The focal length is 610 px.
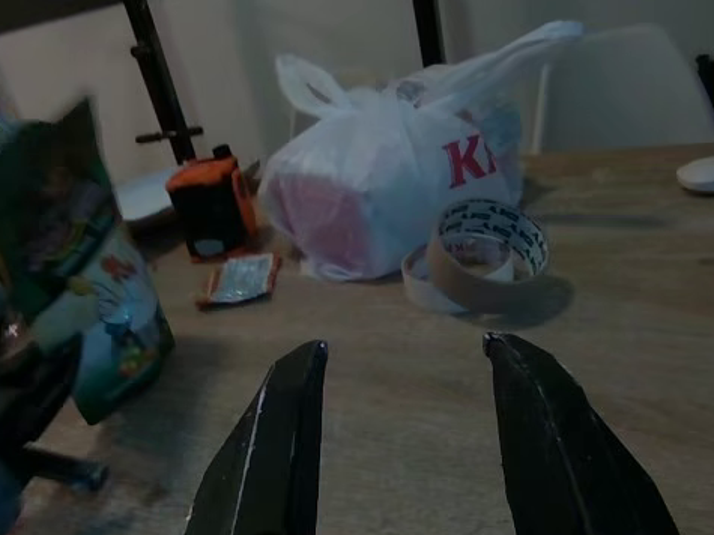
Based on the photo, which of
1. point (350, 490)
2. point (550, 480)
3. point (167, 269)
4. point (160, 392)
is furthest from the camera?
point (167, 269)

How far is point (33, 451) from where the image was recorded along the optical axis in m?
0.313

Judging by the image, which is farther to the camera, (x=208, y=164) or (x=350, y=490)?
(x=208, y=164)

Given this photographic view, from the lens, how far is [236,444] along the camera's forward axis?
80mm

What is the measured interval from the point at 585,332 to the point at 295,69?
15.82 inches

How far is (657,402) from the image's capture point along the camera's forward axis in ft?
0.998

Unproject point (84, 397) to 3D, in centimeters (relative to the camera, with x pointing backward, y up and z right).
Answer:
(-36.9, -8.0, -16.7)

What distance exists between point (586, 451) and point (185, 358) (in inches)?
15.64

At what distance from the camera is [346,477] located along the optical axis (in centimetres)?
30.3

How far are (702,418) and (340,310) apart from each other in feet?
0.808

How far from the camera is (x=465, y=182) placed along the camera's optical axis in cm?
47.1

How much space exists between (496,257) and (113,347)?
27.1 centimetres

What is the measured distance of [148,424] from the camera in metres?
0.374

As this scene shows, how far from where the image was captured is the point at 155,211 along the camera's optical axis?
63.9cm

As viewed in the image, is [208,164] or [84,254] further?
[208,164]

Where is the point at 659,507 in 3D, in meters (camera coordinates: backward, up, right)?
(-0.069, -0.027, 0.034)

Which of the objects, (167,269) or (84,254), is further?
(167,269)

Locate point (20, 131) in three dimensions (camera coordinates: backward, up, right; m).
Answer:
(-0.320, 0.074, -0.182)

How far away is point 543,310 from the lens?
396 millimetres

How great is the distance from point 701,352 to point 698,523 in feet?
0.382

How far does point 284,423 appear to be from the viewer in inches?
3.22

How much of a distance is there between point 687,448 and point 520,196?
312 mm

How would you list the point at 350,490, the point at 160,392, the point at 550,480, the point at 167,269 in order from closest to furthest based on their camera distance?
the point at 550,480 → the point at 350,490 → the point at 160,392 → the point at 167,269
